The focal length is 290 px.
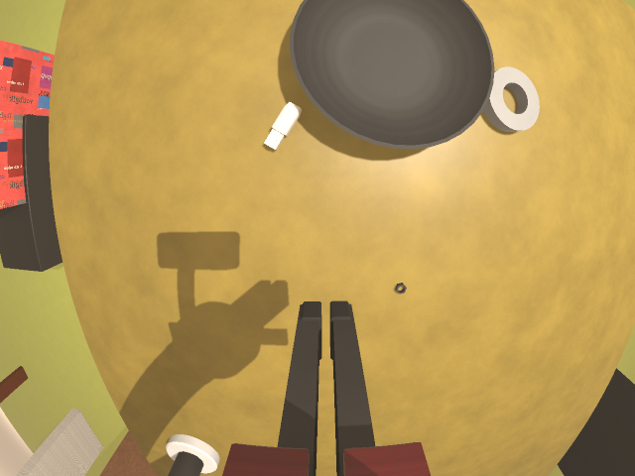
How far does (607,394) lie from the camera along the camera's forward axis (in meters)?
0.577

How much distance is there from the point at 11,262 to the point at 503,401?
1.785 meters

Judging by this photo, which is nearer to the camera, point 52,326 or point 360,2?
point 360,2

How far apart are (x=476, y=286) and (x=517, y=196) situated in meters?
0.105

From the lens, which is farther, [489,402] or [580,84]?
[489,402]

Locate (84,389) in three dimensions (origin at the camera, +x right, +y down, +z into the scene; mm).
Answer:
(-1645, 1070, 1420)

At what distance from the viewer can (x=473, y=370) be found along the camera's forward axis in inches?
12.14

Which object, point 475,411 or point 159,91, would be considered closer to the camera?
point 159,91

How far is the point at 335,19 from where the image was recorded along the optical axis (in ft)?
0.691

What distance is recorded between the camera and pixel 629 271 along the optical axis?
0.890ft

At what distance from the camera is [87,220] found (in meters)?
0.276

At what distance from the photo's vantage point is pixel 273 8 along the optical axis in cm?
21.9

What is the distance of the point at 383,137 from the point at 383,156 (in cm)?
3.4

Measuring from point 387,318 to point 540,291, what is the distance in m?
0.198

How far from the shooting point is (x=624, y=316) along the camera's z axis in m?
0.291

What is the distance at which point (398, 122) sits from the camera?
232mm

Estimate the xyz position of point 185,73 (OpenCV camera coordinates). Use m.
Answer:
(-0.130, -0.161, 0.237)
